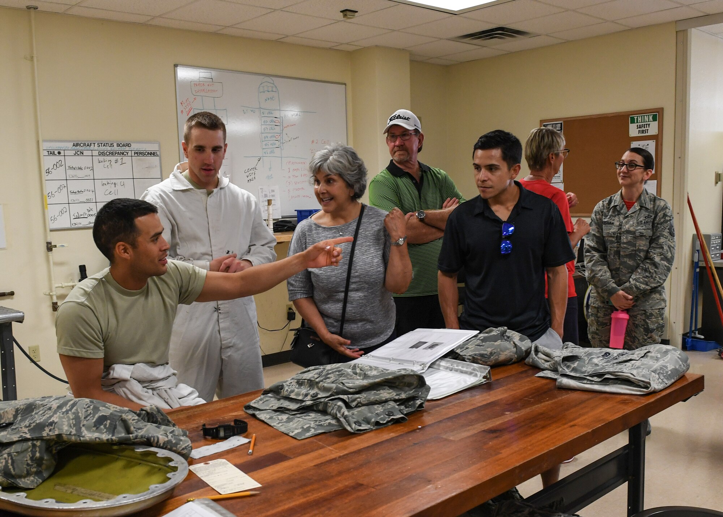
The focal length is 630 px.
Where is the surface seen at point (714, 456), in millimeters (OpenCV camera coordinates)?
(1789, 1001, 3195)

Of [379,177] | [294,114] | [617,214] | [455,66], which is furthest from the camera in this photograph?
[455,66]

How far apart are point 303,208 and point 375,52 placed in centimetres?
150

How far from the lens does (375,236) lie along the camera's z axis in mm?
2443

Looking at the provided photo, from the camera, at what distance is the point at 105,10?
4094 millimetres

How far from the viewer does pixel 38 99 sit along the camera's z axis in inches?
160

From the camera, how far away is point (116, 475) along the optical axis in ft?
3.90

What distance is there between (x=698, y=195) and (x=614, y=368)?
13.9ft

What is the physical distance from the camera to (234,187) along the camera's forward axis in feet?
8.80

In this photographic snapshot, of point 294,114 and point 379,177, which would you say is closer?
point 379,177

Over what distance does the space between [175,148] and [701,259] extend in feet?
14.5

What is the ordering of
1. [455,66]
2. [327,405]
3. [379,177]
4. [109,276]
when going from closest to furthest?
[327,405], [109,276], [379,177], [455,66]

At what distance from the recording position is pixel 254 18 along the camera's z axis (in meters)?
4.46

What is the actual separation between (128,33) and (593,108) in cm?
385

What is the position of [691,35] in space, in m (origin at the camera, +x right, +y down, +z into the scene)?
(2.60, -1.75, 4.96)

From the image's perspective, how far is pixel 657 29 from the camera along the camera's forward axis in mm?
5074

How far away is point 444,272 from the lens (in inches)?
99.0

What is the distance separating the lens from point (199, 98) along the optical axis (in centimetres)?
480

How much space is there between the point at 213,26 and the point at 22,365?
271 centimetres

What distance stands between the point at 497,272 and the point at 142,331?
126 cm

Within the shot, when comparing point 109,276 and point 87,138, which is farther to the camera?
point 87,138

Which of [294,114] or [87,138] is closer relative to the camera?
[87,138]

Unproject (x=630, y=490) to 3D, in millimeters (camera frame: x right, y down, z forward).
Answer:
(871, 749, 2043)
